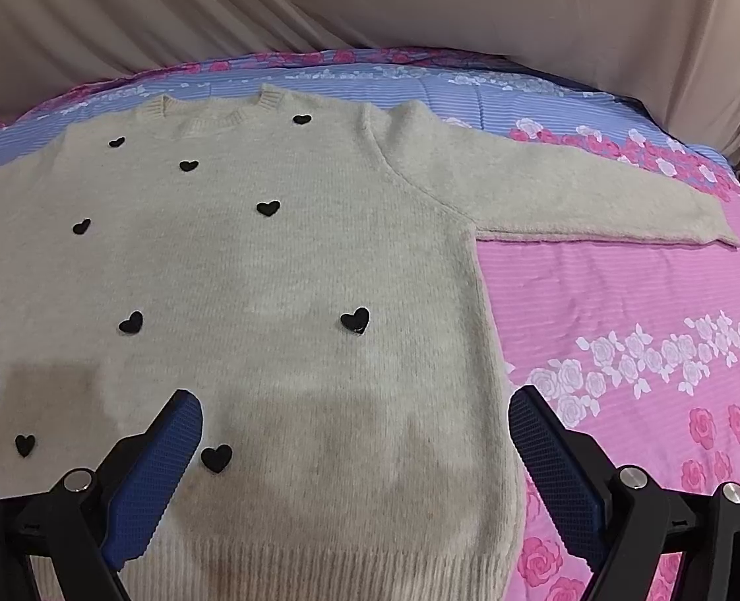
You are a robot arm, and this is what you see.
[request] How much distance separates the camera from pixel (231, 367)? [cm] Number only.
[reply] 26.7
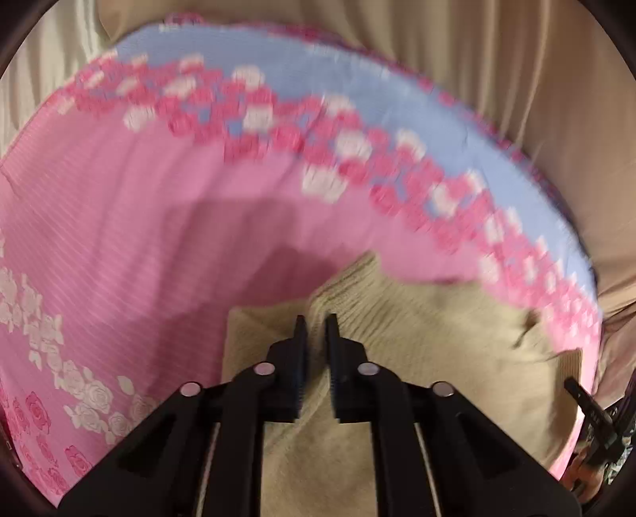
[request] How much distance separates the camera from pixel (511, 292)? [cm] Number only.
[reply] 22.3
